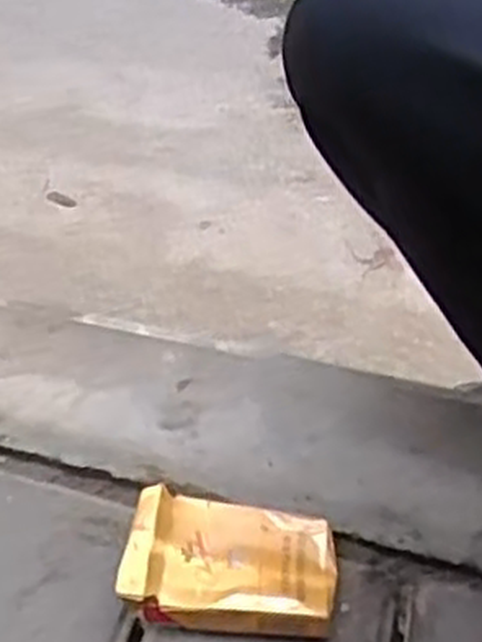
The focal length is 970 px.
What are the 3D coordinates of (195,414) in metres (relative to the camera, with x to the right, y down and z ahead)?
(-0.030, 0.057, 0.622)

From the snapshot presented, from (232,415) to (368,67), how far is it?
248 millimetres

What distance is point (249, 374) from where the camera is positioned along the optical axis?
0.645 metres

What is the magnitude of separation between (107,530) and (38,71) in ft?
2.918

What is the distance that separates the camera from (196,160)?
1.122 metres

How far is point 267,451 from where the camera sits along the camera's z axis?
60.1 cm

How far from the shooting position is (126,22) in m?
1.414

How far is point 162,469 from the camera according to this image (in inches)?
23.22

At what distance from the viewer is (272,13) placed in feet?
4.460

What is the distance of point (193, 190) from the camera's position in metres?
1.074

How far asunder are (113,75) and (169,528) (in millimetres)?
840

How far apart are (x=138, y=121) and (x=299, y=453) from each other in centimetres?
68.8

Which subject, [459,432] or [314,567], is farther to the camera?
[459,432]

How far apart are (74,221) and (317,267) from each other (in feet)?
0.883

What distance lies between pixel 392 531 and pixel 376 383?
0.112 metres

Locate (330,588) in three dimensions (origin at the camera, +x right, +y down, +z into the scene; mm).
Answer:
(45, 136, 527)

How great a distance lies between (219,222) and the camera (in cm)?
103.4

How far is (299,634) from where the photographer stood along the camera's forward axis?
0.513 metres

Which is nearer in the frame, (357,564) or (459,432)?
(357,564)

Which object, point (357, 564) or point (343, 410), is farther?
point (343, 410)

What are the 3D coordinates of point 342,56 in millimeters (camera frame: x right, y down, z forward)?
(50, -132, 478)
